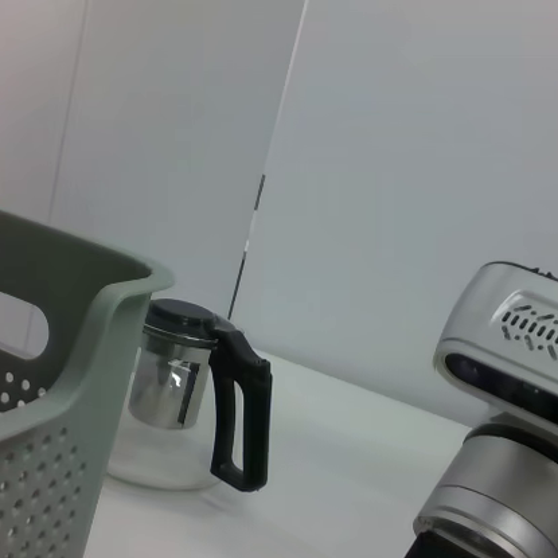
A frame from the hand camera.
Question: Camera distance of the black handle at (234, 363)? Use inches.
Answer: approx. 21.3 in

